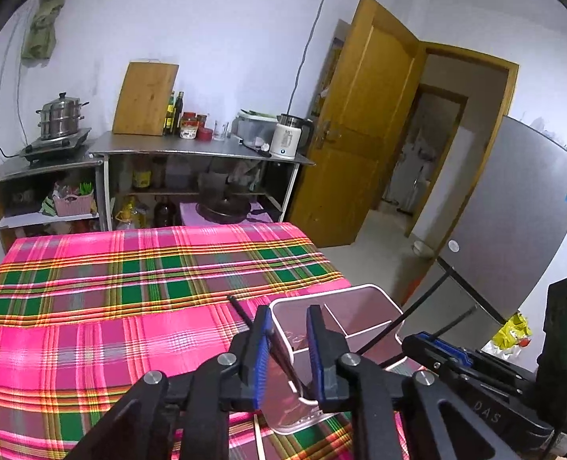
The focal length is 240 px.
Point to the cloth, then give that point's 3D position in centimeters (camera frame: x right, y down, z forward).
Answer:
[95,329], at (-26.8, 13.2, 24.6)

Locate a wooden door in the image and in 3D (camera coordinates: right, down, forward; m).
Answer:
[357, 130], at (0.497, -0.690, 1.521)

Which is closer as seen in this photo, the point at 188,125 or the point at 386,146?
the point at 188,125

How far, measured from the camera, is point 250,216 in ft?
4.729

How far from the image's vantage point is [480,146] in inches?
76.02

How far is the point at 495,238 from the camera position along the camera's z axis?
0.738m

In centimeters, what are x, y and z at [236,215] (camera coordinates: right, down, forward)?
(-26.6, -8.2, 136.0)

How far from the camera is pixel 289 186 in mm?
1419

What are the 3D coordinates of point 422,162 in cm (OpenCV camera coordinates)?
(231.7, -118.3, 352.7)

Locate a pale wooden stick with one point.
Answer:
[260, 443]

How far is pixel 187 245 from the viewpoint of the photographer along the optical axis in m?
0.477

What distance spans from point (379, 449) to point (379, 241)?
2651 millimetres

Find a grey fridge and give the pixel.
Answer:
(523, 218)

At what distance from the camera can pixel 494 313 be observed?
710mm

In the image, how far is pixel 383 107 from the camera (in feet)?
4.961

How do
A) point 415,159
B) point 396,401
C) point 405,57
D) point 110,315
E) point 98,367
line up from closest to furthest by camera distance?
point 396,401, point 98,367, point 110,315, point 405,57, point 415,159

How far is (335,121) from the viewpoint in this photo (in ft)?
4.604

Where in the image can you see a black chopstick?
(238, 308)

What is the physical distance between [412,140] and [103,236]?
390.4 centimetres

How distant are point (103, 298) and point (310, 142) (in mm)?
1274

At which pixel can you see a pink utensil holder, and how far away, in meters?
(373, 289), 0.278 meters

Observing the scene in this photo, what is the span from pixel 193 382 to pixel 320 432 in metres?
0.261

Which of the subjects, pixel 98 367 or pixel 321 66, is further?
pixel 321 66
